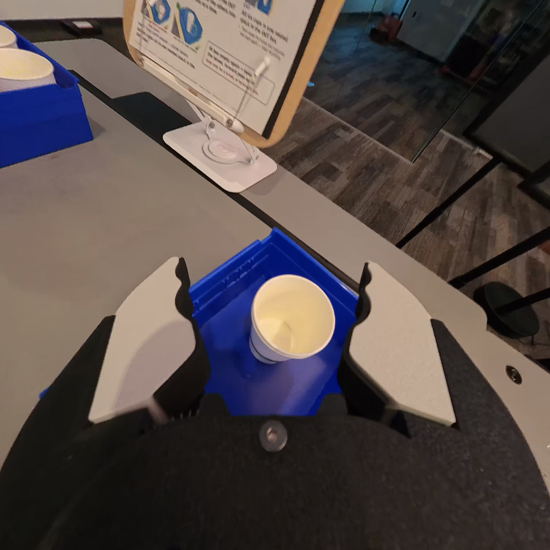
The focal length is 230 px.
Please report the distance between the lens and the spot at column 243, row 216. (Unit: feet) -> Roughly 1.5 feet
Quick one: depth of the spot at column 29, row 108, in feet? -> Roughly 1.1 feet
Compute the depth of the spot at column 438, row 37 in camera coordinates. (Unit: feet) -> Roughly 14.0 feet
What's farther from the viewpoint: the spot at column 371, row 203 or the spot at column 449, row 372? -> The spot at column 371, row 203
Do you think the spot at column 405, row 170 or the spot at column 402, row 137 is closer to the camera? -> The spot at column 405, row 170
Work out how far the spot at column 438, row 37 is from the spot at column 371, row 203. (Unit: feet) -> Roughly 16.6 feet
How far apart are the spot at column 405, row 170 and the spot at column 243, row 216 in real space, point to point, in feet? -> Roughly 7.9 feet
